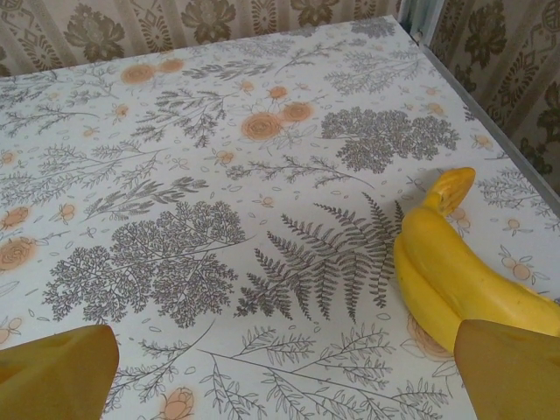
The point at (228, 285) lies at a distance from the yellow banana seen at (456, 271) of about 15.2 cm.
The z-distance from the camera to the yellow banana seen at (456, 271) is 18.9 cm.
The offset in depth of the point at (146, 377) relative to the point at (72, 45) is -20.1 cm.
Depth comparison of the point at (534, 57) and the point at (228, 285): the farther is the point at (534, 57).
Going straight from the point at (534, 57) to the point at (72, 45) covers 51.7 cm.
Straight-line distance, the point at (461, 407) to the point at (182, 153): 29.6 cm.
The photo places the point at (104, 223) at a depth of 28.7 cm.
